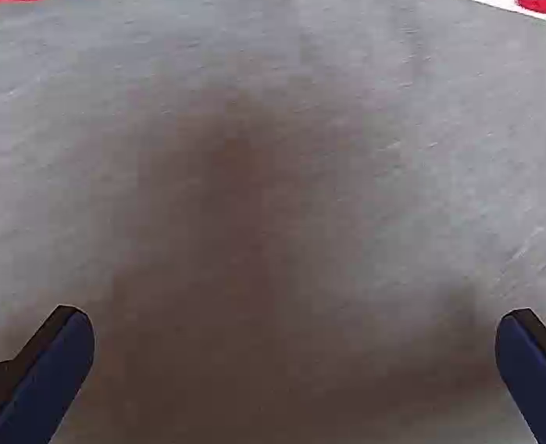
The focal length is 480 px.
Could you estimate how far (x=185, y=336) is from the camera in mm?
135

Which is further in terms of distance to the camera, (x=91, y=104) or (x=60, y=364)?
(x=91, y=104)

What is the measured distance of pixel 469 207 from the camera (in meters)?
0.15

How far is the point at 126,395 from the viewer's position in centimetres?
12.7

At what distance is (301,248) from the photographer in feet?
0.48

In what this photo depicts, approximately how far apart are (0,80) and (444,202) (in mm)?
194

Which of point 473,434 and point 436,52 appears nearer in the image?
point 473,434

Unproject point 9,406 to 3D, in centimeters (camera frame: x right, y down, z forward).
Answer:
(-4.8, 3.4, 7.4)

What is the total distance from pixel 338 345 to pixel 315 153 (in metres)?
0.07

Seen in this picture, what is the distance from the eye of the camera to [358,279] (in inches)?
5.53

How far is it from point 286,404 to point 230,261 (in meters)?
0.05

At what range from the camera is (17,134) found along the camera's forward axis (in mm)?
172

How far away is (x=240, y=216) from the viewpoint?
15.2 centimetres

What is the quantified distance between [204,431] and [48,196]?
9.6cm

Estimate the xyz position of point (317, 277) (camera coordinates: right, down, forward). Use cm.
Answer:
(1.3, 1.6, 14.2)

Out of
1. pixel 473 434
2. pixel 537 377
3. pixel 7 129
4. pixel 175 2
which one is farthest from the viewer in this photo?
pixel 175 2

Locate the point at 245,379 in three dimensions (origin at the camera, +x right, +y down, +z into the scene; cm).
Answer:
(-0.8, 4.3, 12.8)

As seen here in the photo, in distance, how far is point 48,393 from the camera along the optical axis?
89 millimetres

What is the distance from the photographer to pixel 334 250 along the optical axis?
0.476 feet

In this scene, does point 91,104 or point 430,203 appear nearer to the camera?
point 430,203

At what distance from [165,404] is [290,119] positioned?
104mm

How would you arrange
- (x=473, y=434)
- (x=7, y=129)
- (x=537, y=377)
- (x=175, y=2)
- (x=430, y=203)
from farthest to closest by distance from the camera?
(x=175, y=2)
(x=7, y=129)
(x=430, y=203)
(x=473, y=434)
(x=537, y=377)

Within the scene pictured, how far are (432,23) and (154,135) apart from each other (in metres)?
0.13
